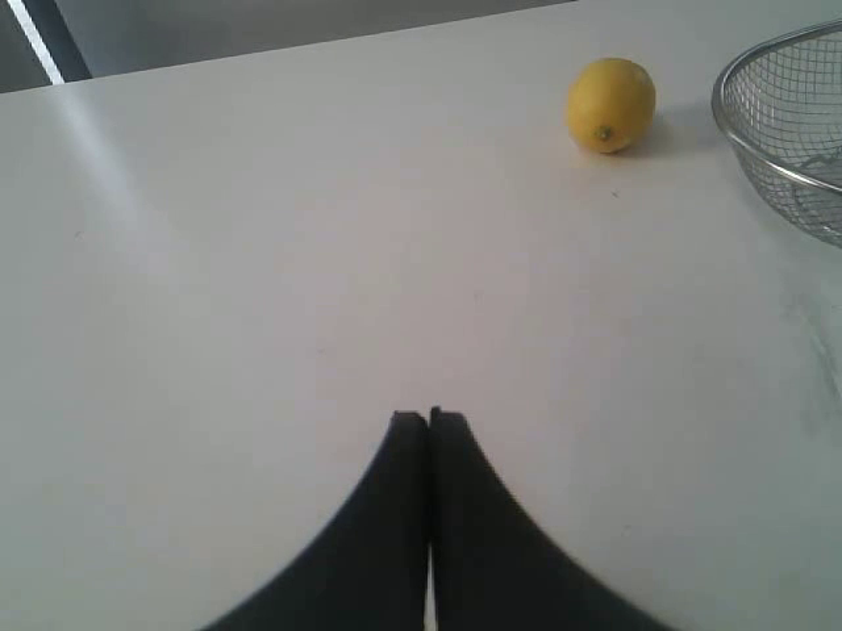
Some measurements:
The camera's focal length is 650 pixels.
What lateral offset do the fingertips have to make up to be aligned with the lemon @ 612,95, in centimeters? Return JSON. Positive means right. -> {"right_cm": 11.7}
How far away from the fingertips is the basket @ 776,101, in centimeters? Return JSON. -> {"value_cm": 37.8}
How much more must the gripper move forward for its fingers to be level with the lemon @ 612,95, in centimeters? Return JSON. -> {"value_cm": 31.6}
